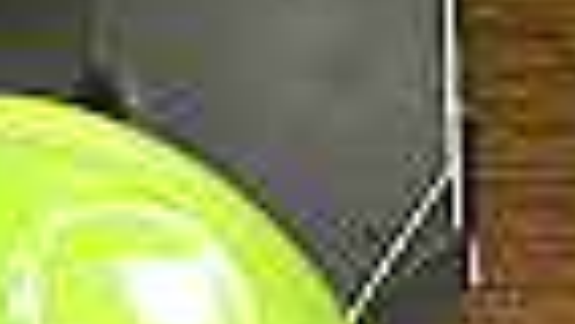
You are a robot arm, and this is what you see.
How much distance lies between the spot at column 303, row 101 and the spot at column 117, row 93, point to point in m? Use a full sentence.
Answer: The direct distance between the spot at column 303, row 101 and the spot at column 117, row 93 works out to 0.122 metres.
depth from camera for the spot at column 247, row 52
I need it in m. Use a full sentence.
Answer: The range from the camera to the spot at column 247, row 52 is 0.455 metres.
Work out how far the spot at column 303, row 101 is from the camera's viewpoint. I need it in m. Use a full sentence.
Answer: In camera coordinates, the spot at column 303, row 101 has a depth of 0.442 metres.
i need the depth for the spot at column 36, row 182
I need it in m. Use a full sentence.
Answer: The z-distance from the camera to the spot at column 36, row 182 is 0.141 metres.
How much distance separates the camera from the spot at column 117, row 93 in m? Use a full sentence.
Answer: In this image, the depth of the spot at column 117, row 93 is roughly 0.465 metres.
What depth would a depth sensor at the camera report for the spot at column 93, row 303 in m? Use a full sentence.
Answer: The camera's distance to the spot at column 93, row 303 comes out to 0.167 metres.
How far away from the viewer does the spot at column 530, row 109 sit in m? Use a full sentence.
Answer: The spot at column 530, row 109 has a depth from the camera of 0.569 metres.
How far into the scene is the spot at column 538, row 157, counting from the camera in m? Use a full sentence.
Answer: The distance from the camera to the spot at column 538, row 157 is 0.568 metres.
